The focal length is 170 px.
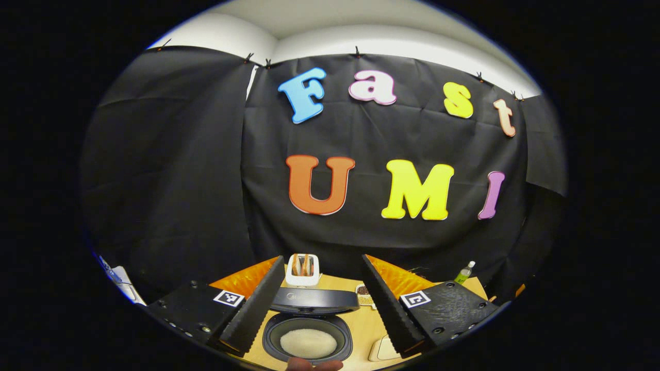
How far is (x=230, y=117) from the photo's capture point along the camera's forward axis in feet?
2.13

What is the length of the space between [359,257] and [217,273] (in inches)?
30.10

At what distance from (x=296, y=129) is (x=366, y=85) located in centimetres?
42.7

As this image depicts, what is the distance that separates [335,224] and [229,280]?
0.69 metres

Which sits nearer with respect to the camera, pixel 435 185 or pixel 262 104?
pixel 435 185

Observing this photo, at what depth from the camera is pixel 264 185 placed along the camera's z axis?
0.78m

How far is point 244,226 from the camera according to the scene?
0.78 meters

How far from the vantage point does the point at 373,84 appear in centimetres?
62.8

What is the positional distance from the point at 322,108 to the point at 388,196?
0.56m

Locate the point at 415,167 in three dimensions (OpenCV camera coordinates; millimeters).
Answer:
(390, -99, 655)

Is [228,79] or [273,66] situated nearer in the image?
[228,79]

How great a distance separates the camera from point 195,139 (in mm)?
516

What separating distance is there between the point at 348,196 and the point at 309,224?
24.5 cm

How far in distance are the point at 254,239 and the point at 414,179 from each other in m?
0.90

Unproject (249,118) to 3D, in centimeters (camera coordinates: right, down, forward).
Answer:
(-41.7, -41.2, 72.9)

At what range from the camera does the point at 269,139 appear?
759 mm

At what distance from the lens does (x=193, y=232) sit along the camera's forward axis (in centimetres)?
53.5

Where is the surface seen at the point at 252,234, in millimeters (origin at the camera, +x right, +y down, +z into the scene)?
(-426, 302, 821)

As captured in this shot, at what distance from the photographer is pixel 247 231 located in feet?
2.65

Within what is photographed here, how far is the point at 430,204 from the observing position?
0.65 meters
